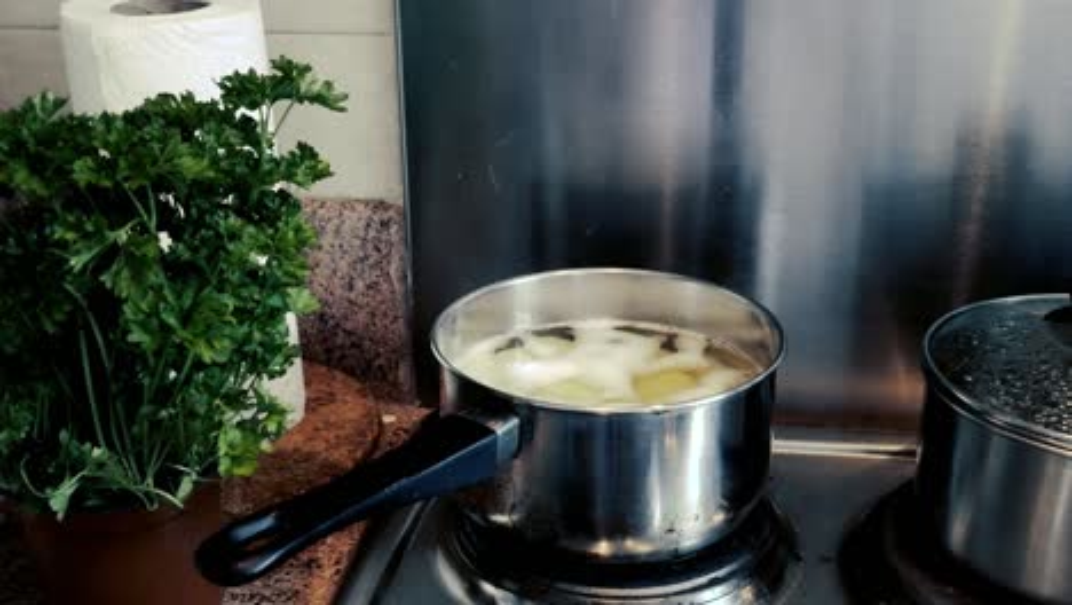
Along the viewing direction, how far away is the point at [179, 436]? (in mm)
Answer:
803
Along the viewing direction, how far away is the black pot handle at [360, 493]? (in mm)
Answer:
842
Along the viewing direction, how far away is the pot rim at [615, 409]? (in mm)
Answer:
885
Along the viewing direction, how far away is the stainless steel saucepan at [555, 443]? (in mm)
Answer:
898
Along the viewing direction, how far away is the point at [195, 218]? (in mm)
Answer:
781
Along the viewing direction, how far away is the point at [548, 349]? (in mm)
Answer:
1036
